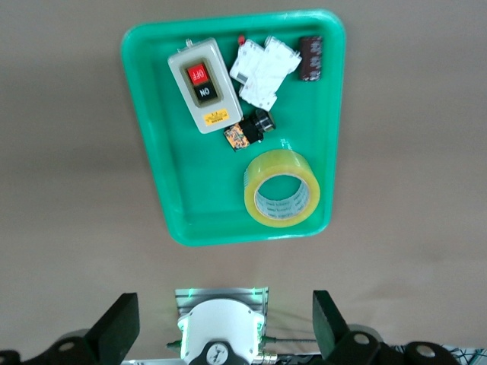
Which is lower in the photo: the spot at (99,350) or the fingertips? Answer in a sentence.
In the photo, the spot at (99,350) appears lower than the fingertips.
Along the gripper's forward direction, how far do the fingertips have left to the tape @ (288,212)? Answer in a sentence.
In the gripper's forward direction, the gap from the tips to the tape @ (288,212) measures 29.6 cm.
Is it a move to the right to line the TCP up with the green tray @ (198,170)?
no
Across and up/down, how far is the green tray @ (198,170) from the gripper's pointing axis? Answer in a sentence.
The in-plane displacement from the gripper axis to the green tray @ (198,170) amounts to 6.2 cm to the left and 6.0 cm up.
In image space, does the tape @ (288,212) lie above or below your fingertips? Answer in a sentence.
In the image, the tape @ (288,212) is above the fingertips.
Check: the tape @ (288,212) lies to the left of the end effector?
no
